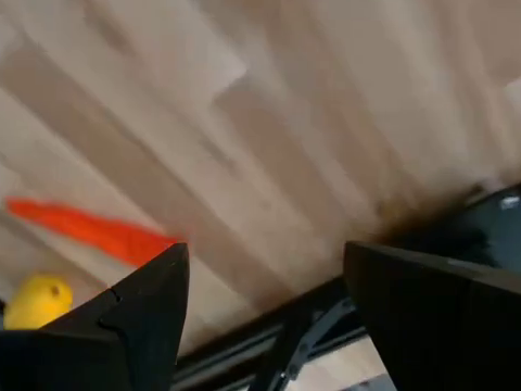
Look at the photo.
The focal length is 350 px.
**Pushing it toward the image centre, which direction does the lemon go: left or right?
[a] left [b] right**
[b] right

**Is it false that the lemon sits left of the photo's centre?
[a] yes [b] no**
[b] no

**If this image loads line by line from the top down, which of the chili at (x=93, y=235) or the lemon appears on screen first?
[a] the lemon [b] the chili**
[b] the chili

